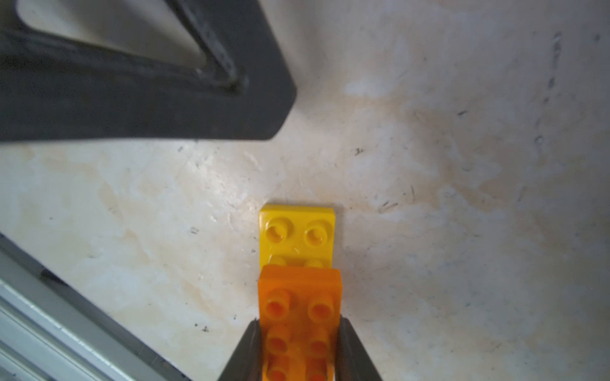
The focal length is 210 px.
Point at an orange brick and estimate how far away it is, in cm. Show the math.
Position in the image: (299, 292)
Opposite edges: (260, 322), (339, 322)
Apparent span = 339 - 260 = 79 px
Actual span ~ 3.1 cm
Distance from the camera = focal length * actual span / apparent span = 210 * 3.1 / 79 = 8.2 cm
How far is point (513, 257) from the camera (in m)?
0.095
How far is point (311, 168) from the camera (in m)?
0.090
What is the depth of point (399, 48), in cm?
7.7
